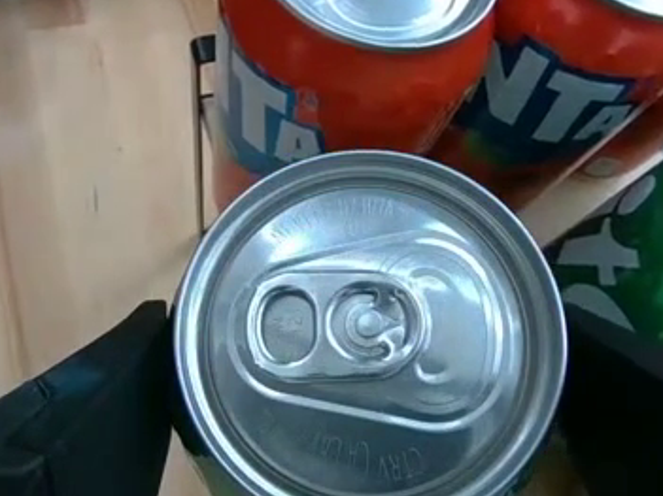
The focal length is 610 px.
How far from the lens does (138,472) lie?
83 millimetres

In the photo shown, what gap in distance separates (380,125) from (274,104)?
0.078ft

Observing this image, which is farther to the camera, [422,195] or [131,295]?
[131,295]

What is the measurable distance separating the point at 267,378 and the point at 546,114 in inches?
4.39

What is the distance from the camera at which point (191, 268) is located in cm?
9.3

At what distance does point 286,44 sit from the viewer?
4.83 inches

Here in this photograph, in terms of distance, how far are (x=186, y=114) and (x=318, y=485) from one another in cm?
35.7

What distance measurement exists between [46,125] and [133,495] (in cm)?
35.9

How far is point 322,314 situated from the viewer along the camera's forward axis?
90 millimetres

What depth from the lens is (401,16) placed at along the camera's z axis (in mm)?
123

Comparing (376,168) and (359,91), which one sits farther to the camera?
(359,91)

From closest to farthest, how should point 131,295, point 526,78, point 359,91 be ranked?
1. point 359,91
2. point 526,78
3. point 131,295

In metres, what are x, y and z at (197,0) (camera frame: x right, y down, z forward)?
(-0.099, -0.182, 0.442)

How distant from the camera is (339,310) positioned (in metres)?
0.091

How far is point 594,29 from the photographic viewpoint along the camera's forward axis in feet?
0.459

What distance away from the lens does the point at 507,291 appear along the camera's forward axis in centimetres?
9.5

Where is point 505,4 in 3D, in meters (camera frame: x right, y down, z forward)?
(0.042, -0.059, 0.146)

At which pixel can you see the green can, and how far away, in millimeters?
[371,349], 89 millimeters
